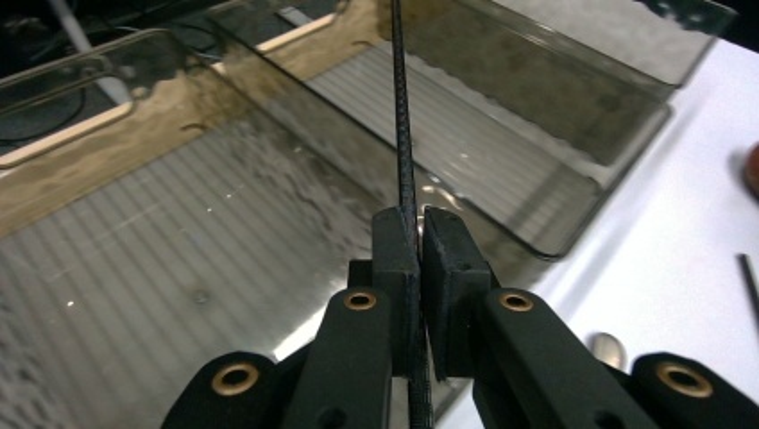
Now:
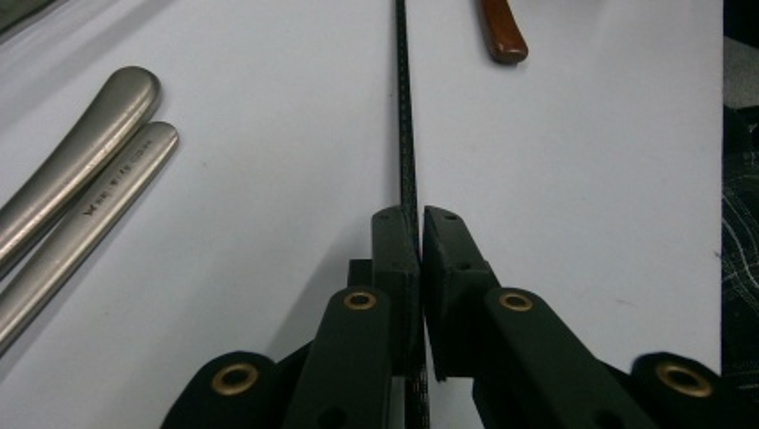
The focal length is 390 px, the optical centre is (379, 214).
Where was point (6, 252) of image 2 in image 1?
out of view
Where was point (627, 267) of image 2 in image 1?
out of view
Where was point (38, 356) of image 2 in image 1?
out of view
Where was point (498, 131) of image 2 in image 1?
out of view
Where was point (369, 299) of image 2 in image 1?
on the gripper
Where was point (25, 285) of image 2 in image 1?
out of view
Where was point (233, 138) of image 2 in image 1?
hidden
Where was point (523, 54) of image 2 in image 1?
out of view
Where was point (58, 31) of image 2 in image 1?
[541, 285]
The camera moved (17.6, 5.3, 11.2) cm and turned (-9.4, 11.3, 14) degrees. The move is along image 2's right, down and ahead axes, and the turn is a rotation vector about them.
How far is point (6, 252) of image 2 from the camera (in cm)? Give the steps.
In image 1: out of view, so can't triangulate
Depth ≈ 10.3 cm
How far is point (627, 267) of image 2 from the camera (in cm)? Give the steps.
In image 1: out of view, so can't triangulate
Depth ≈ 12.8 cm
